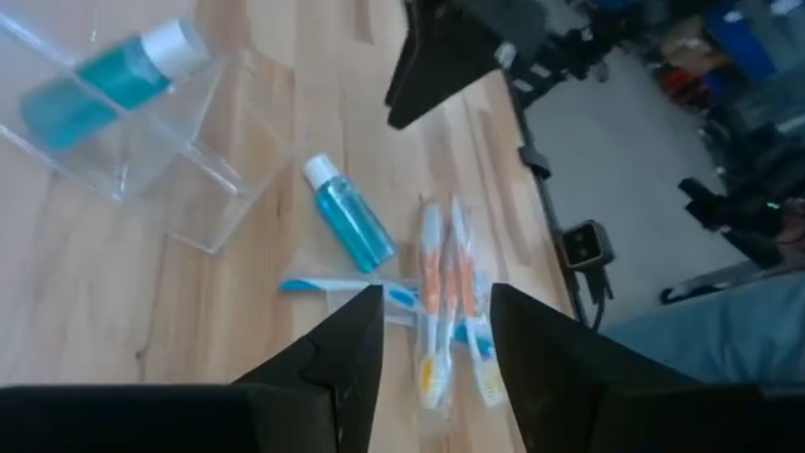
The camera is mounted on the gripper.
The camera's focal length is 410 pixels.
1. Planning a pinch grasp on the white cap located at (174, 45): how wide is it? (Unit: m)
0.025
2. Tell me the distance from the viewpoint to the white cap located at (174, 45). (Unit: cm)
18.8
